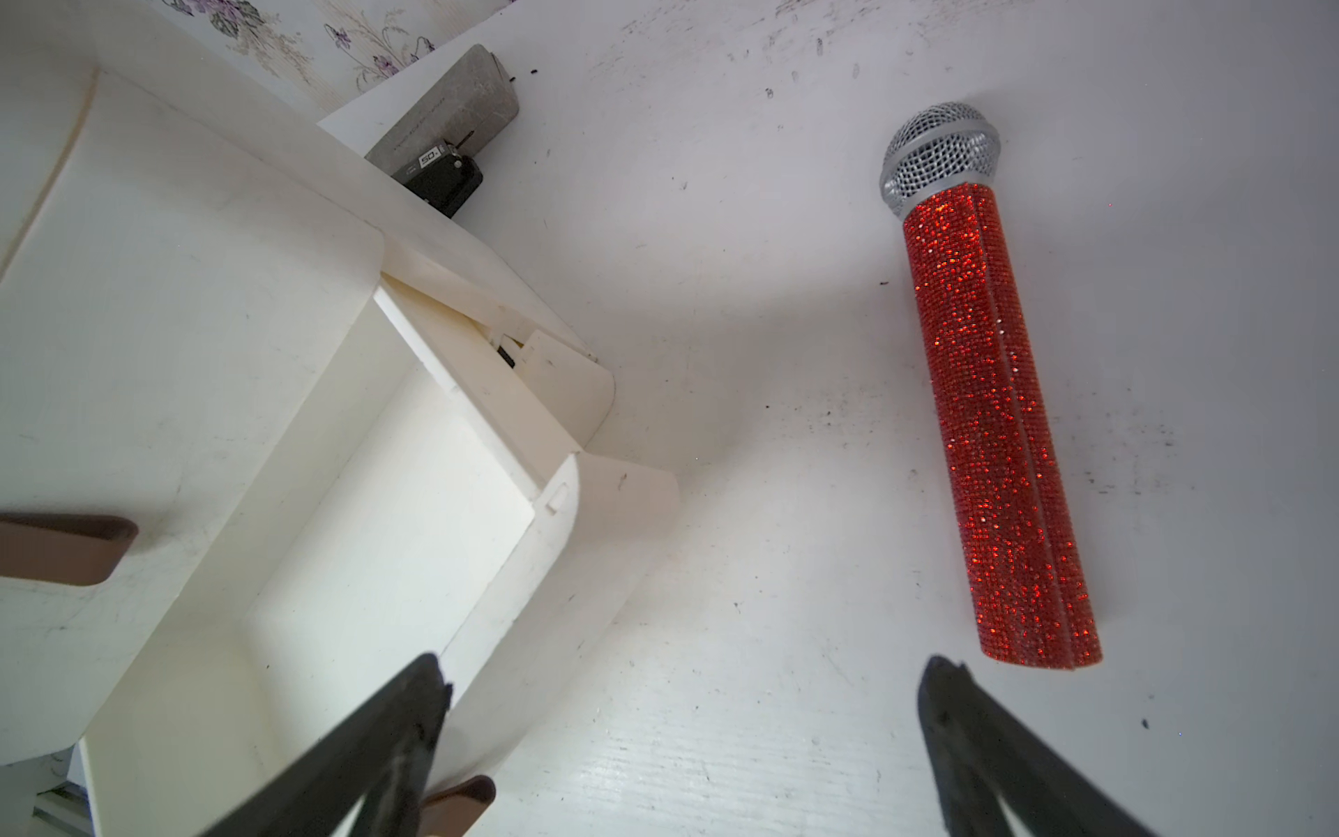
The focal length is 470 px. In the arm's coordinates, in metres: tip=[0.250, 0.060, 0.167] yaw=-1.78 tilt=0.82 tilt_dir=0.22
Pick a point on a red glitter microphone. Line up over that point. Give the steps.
Red glitter microphone: at (1025, 577)
Spot straight below the gripper: (805, 605)
Gap right in the picture ≈ 0.087 m
Gap up in the picture ≈ 0.017 m
Picture right, in the arm's axes = (cos(yaw), sin(yaw)) = (cos(-1.78), sin(-1.78)) = (-0.208, -0.978)
Picture up, in the arm's axes = (-sin(yaw), cos(yaw)) = (0.978, -0.208)
Move = gap right · picture right + gap up · picture up = 0.087 · (-0.208, -0.978) + 0.017 · (0.978, -0.208) = (-0.001, -0.089) m
New position = tip + move = (0.250, 0.060) + (-0.001, -0.089) = (0.249, -0.029) m
Length of the move = √((-0.001)² + (-0.089)²) = 0.089 m
Lined up already (within 0.02 m)? 0.089 ≥ 0.02, so no
